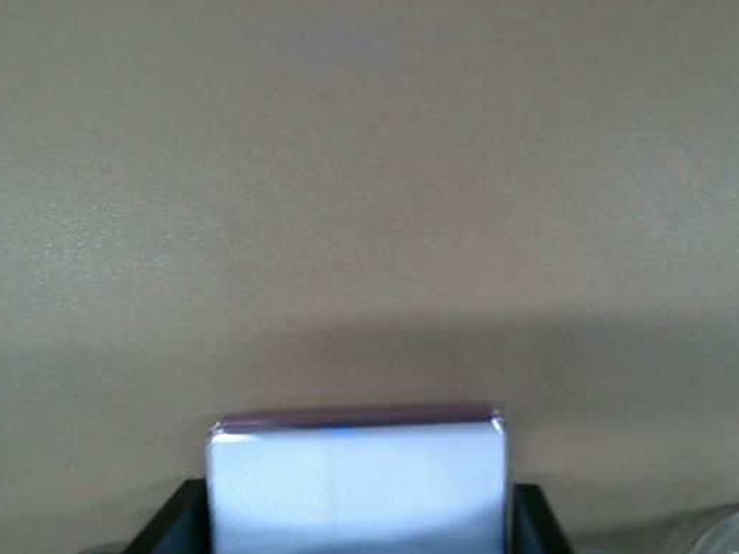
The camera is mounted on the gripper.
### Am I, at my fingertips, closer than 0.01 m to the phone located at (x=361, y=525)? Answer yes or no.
no

